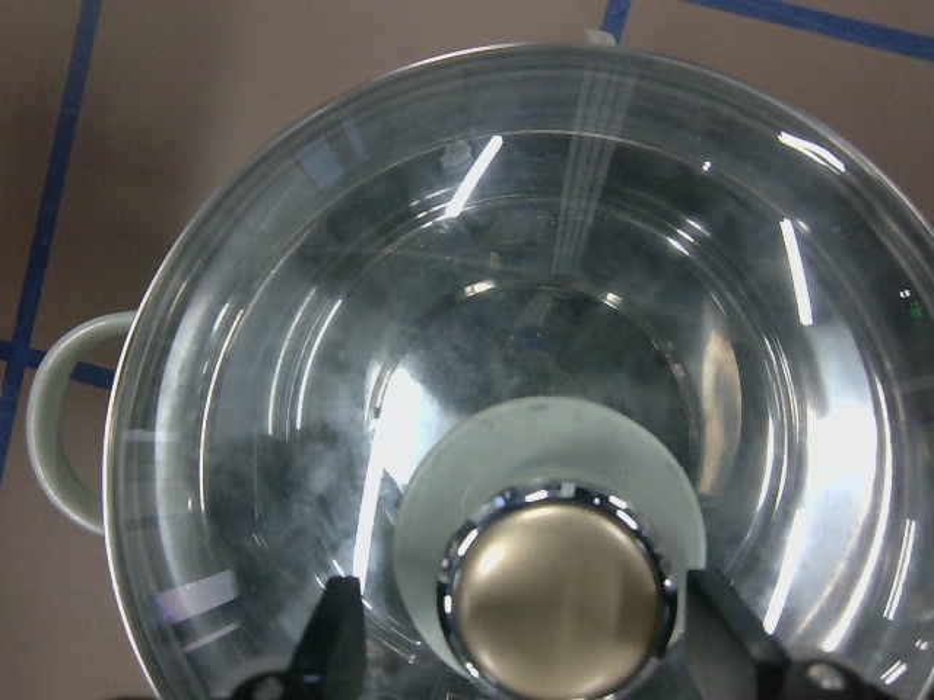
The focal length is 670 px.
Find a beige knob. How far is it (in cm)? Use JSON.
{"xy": [556, 604], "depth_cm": 13.2}
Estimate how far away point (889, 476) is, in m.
0.208
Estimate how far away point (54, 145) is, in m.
0.324
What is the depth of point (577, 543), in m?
0.132
